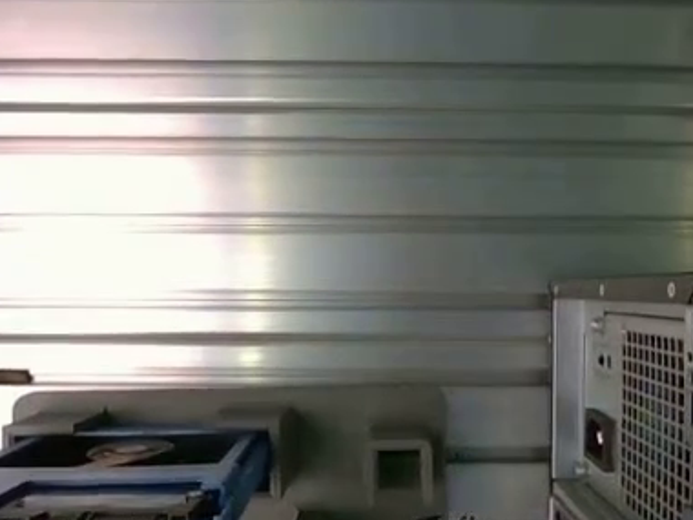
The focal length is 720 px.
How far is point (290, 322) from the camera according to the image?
37.0 centimetres

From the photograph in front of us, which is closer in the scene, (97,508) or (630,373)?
(97,508)

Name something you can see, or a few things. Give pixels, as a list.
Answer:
- grey holder (354, 469)

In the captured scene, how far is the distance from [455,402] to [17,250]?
9.31 inches

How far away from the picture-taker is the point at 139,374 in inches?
14.67

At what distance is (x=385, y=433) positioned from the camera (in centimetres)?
34.5

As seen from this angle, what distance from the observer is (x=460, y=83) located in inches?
14.62

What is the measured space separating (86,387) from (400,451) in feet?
0.538

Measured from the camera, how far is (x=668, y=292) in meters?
0.216

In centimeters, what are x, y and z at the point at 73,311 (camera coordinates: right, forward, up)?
(-13.9, 37.5, -2.6)

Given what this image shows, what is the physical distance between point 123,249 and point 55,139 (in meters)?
0.066

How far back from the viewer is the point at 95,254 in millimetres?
376

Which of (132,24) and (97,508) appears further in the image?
(132,24)

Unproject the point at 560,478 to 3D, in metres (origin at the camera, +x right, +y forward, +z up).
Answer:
(0.107, 0.349, -0.109)

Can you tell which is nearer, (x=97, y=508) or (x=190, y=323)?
(x=97, y=508)

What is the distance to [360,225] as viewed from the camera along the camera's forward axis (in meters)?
0.371

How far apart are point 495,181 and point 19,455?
252 millimetres

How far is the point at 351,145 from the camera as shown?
14.66 inches
